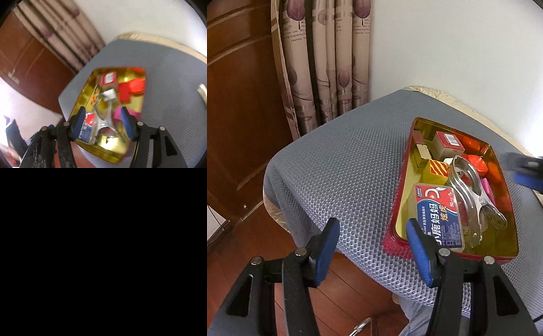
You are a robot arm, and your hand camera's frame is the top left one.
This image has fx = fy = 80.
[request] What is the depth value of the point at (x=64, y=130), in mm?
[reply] It's roughly 65 mm from the lens.
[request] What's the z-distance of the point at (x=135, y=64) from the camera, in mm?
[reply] 302 mm or so.
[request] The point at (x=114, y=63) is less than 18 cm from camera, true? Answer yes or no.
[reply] no
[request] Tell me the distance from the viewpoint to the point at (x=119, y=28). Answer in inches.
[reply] Looks like 18.1 in.
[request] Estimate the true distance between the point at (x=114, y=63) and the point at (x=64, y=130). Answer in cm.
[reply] They're about 34.9 cm apart.
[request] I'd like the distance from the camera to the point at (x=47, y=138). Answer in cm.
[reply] 5.4 cm or so.
